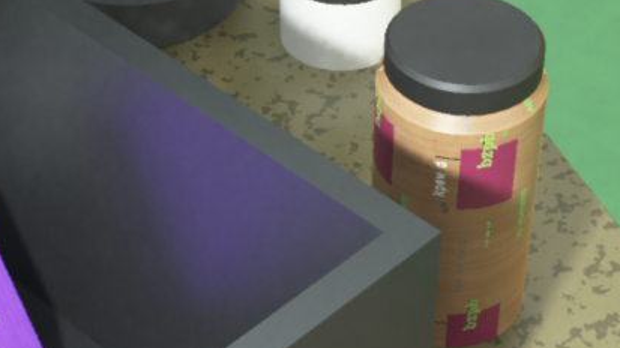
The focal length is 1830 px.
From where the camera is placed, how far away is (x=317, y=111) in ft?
2.879

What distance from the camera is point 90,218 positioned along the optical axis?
0.710 m

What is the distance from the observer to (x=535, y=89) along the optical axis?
0.686 m

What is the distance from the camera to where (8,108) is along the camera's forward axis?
715 millimetres

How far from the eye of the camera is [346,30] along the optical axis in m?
0.884

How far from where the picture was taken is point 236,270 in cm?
64.9

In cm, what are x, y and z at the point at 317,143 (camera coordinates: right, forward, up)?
(0.4, 86.0, 1.4)

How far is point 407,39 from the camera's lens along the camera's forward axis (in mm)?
688

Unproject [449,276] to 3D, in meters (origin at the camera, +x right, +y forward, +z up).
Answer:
(0.056, 0.728, -0.041)

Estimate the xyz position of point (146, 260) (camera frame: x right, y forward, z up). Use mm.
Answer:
(-62, 694, -32)

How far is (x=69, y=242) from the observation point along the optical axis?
0.733 m

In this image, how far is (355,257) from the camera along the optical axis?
562 mm
